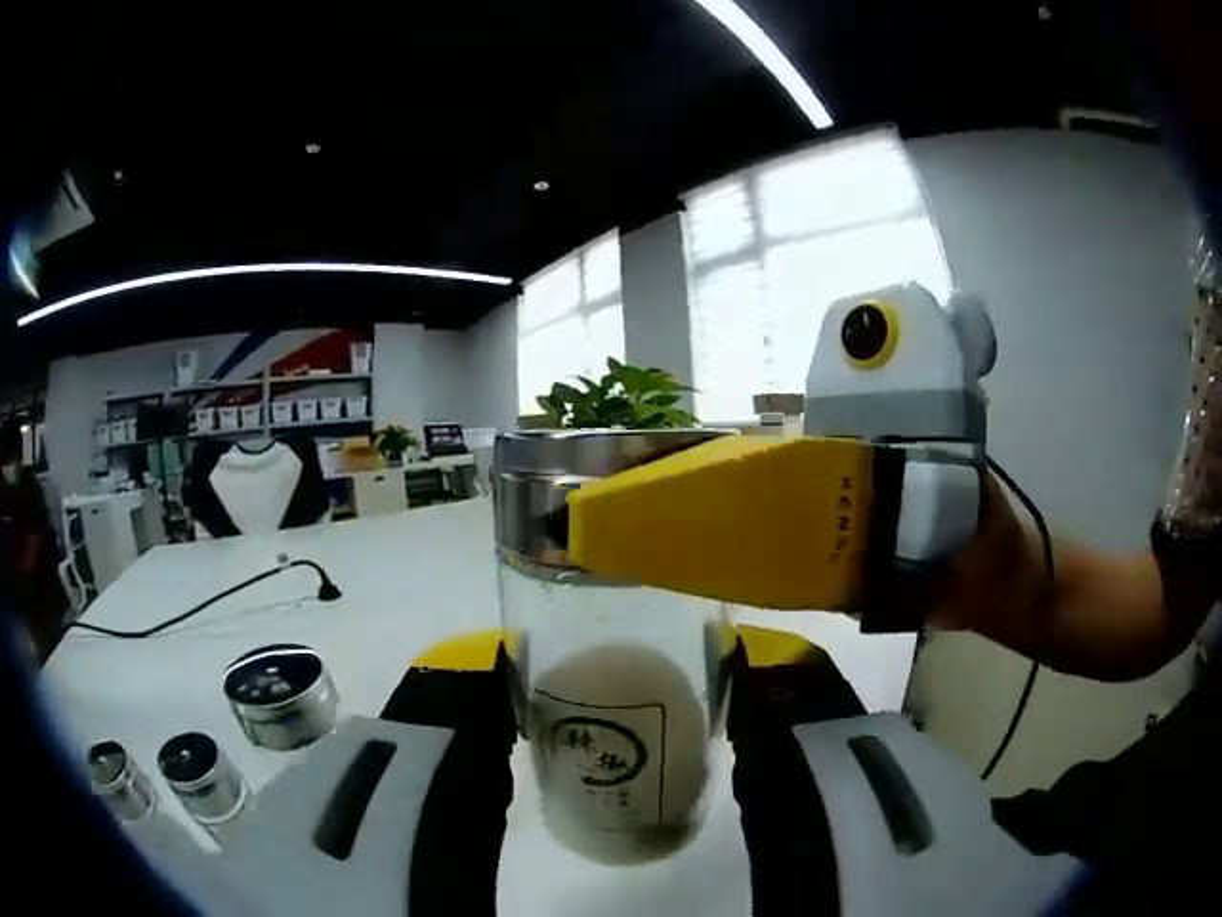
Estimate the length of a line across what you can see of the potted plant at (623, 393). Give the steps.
True size ≈ 31.8 cm
Opposite edges: (548, 393), (682, 393)
Size in pixels = 682 - 548 = 134 px
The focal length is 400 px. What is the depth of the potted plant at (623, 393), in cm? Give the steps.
Distance = focal length * true size / size in pixels = 400 * 31.8 / 134 = 94.9 cm
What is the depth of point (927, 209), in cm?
140.3
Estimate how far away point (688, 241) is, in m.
2.628
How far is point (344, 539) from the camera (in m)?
0.742
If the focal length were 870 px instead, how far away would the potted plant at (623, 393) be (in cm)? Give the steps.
Distance = focal length * true size / size in pixels = 870 * 31.8 / 134 = 206.5 cm
